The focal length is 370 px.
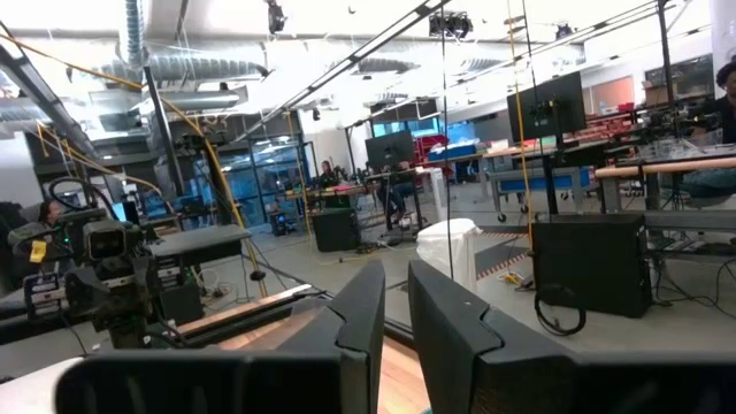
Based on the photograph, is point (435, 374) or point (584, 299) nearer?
point (435, 374)

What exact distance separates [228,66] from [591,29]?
15.053 feet

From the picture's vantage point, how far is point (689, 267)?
245.9 cm

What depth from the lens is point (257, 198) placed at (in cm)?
578.0

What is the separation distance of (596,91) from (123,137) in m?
6.538

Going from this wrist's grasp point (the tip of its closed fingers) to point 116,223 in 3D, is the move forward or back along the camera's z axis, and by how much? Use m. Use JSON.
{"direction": "forward", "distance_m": 0.422}

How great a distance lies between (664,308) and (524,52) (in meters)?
4.168

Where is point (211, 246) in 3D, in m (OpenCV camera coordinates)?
(-0.461, 0.113, 1.112)

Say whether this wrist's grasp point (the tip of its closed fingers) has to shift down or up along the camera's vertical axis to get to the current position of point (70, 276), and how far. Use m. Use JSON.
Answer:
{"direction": "down", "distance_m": 0.067}

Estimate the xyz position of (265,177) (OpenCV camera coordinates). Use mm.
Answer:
(-1540, -483, 5736)

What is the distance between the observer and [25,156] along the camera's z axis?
14.560 ft

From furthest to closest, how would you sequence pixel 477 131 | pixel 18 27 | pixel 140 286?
pixel 477 131
pixel 18 27
pixel 140 286

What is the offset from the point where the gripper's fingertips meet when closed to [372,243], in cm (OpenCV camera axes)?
(7.8, 41.4, 461.0)

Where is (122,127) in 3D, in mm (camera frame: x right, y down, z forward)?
(-3327, -1124, 5063)

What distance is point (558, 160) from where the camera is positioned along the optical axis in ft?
9.394

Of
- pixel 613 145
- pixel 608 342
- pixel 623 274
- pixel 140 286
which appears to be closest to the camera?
pixel 140 286

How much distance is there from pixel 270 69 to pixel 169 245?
158.56 inches

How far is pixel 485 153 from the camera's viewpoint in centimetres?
451.3

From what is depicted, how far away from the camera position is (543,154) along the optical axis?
2.979 m

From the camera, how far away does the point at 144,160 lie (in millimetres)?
5287

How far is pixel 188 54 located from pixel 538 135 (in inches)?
144.54

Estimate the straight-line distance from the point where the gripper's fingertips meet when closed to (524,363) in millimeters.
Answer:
61

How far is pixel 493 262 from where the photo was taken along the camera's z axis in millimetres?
3475

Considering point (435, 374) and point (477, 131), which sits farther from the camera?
point (477, 131)

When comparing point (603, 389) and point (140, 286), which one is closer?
point (603, 389)

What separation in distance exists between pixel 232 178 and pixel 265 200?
0.596 m

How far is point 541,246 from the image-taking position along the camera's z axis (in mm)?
2271
